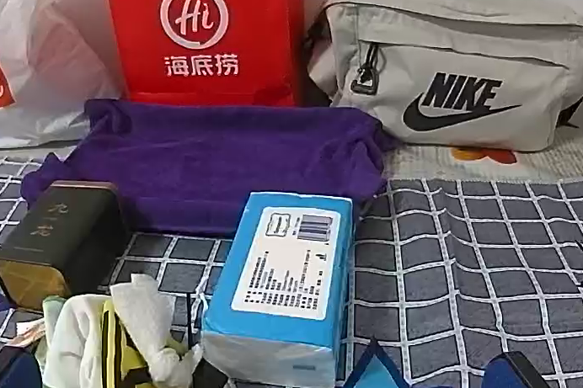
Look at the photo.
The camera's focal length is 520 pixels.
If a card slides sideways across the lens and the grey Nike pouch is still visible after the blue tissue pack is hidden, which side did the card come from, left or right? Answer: Left
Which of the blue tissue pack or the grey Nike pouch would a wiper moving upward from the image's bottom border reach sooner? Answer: The blue tissue pack
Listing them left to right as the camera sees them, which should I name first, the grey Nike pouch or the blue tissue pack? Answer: The blue tissue pack
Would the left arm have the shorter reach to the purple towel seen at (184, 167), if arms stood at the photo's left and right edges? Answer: Yes
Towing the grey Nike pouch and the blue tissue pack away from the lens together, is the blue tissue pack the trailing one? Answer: Yes
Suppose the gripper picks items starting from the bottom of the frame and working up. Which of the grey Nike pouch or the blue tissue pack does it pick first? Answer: The blue tissue pack
